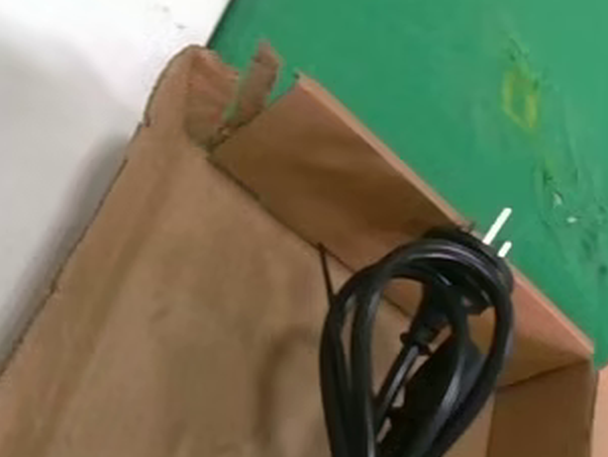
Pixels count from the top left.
What distance separates pixel 465,156 from pixel 102,354 in centimeters? Leave out the unit. -> 24.3
Report the point-to-point distance between pixel 142,449 and pixel 342,443. Give it in centimeters. Leave out the unit. -> 6.1
Find the depth of pixel 411,453. Give it in centimeters. Leave out the unit. -> 22.2
Please compare pixel 384,431 and pixel 465,156 and say which is nearer to the camera. -> pixel 384,431
does pixel 83,280 exceed 47 cm in distance from the camera
(yes/no) -> No.
Length of the straight line joining pixel 411,453 and pixel 384,431 in centimeters? Leave out the unit. -> 1.4
How far away from the viewer does pixel 142,449 sit in centimeters? Leave out the unit. -> 23.6
Tell me the distance from the viewpoint to pixel 102,354. Give it in centimeters. Leave out the unit. -> 23.8
